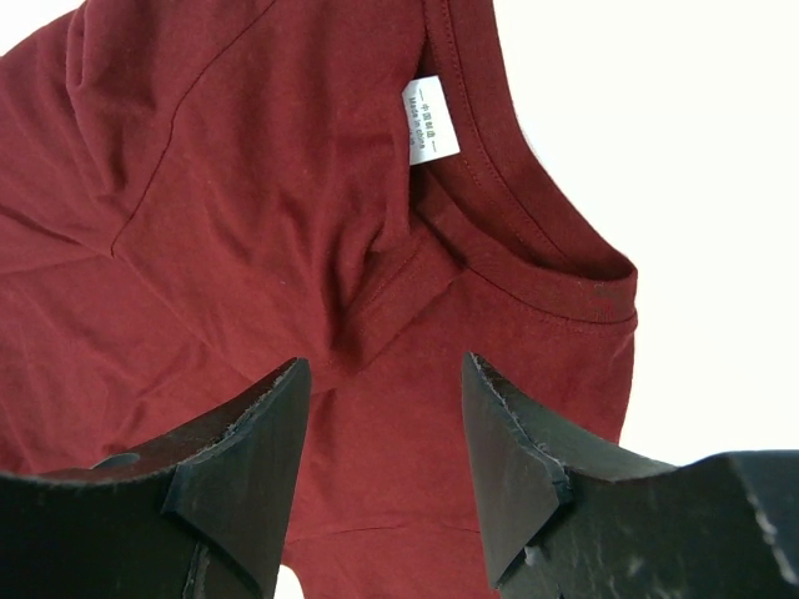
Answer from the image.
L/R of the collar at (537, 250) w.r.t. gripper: right
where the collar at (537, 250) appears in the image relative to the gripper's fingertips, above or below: above
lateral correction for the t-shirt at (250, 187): left
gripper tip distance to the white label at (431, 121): 100 mm
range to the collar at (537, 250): 200 mm
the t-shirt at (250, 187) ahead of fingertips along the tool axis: 103 mm
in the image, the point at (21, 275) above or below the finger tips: above
